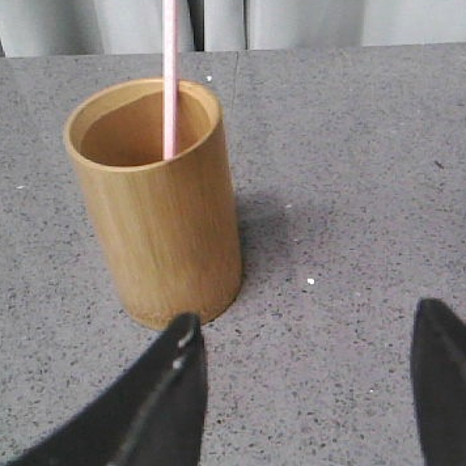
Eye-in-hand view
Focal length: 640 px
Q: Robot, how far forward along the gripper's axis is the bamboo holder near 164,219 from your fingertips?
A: 0.197m.
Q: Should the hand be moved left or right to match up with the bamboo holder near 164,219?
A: Left.
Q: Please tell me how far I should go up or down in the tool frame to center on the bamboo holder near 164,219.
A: 0.061m down.
